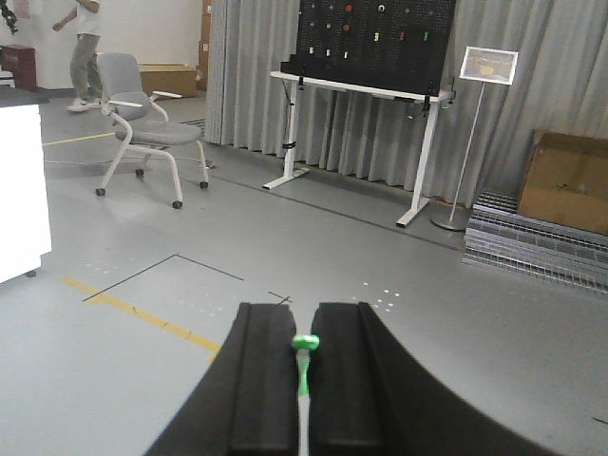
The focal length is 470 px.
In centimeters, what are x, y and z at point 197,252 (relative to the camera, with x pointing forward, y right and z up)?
(240.3, -54.5, -20.0)

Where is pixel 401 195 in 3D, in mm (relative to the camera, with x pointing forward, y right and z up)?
(3586, 747, 138)

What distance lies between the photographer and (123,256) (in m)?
2.285

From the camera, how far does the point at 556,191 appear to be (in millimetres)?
2706

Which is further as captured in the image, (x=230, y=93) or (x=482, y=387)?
(x=230, y=93)

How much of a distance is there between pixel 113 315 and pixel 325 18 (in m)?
2.137

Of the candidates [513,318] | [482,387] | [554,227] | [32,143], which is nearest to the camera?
[482,387]

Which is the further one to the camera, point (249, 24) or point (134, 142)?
point (249, 24)

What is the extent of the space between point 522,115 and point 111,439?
3080 mm

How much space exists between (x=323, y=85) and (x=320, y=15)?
41.6 centimetres

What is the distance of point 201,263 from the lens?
2304 millimetres

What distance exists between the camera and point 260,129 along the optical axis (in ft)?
13.694

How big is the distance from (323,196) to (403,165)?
0.700 meters

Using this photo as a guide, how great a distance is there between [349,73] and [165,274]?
168.1cm

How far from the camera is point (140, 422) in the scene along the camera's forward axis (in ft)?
4.537

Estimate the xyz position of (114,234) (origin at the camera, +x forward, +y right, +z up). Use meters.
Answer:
(2.499, -1.002, -0.111)

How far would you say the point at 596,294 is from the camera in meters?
2.431

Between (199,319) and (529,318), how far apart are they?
1.465m

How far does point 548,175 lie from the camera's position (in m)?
2.701

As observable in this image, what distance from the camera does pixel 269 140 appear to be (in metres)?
4.165

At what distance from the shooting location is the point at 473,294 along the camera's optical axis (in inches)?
90.48

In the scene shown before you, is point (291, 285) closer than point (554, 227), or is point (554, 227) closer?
point (291, 285)

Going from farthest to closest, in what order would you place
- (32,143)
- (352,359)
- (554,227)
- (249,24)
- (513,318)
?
(249,24)
(554,227)
(513,318)
(32,143)
(352,359)
